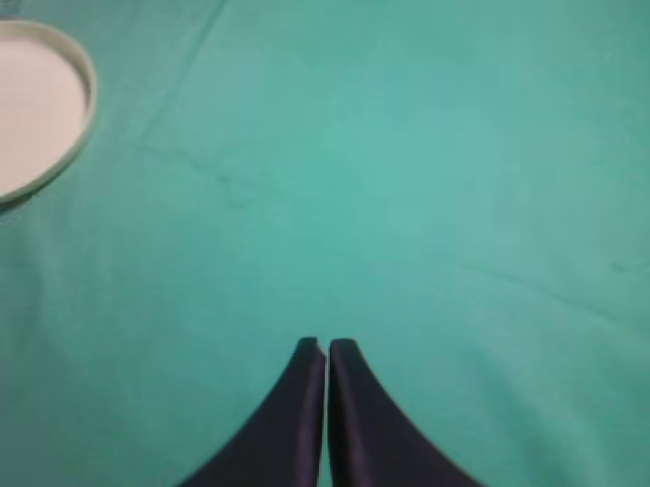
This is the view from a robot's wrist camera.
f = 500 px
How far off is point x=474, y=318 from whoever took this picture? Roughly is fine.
Around 35 centimetres.

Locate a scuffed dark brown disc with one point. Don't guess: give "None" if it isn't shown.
None

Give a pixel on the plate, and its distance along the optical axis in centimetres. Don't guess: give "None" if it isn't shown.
x=41, y=107, 43 centimetres

